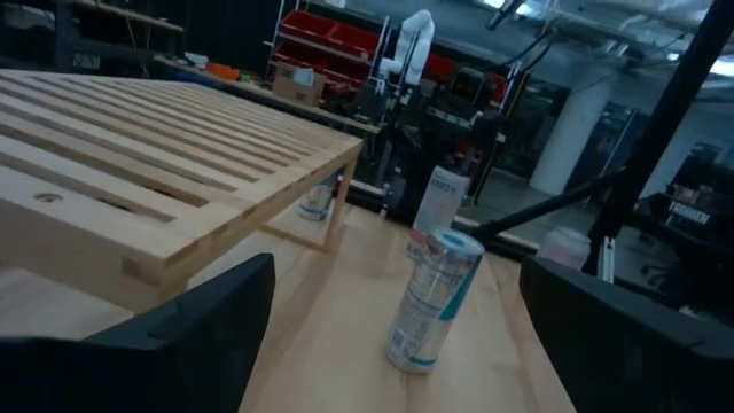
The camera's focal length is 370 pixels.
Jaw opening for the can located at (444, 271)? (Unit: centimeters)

It's about 4.9 centimeters across.

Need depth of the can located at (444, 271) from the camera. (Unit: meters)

Looks like 0.320 meters.

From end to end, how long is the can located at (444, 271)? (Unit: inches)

Probably 5.6 inches.

